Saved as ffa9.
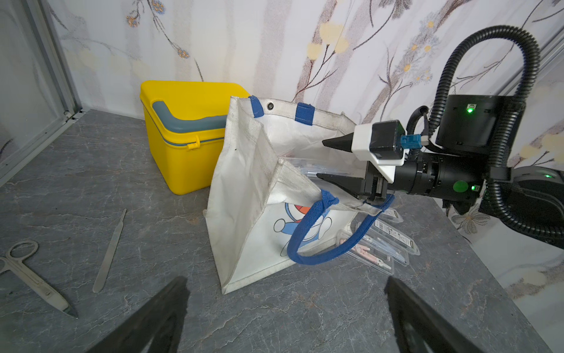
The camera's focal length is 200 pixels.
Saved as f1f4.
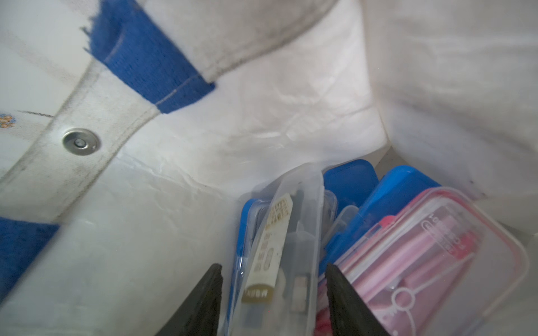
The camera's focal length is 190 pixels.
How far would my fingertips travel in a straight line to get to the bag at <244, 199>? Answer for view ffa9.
approx 19 cm
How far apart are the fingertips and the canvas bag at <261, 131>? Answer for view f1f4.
I estimate 7 cm.
